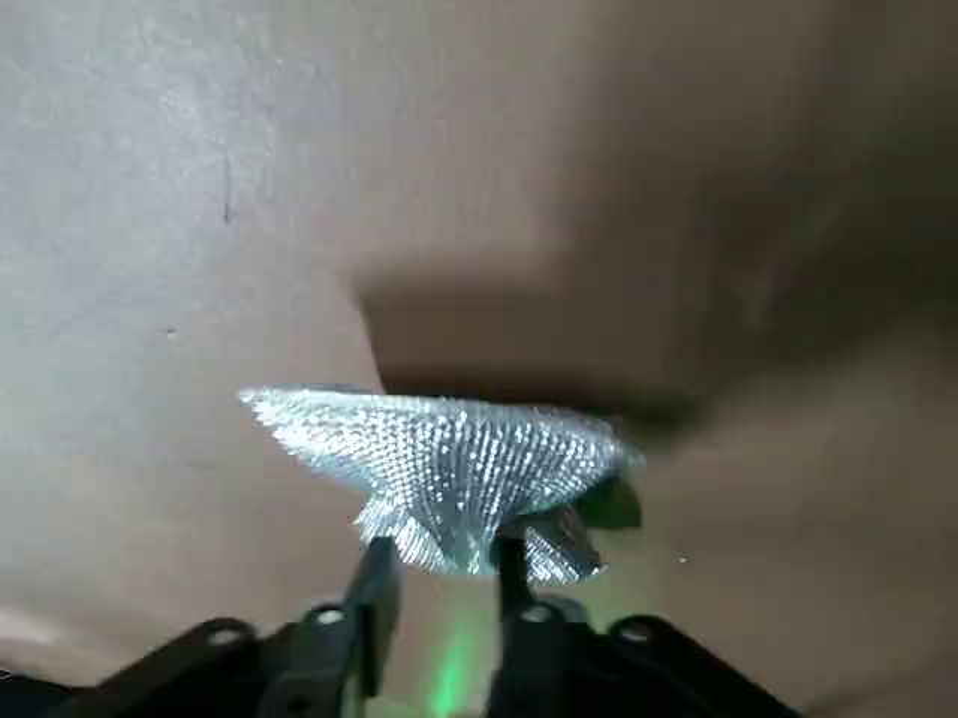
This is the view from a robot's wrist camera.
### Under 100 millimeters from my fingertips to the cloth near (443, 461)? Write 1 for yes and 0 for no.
1

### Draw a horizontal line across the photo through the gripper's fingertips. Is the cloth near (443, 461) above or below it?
above

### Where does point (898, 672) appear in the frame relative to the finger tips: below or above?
below

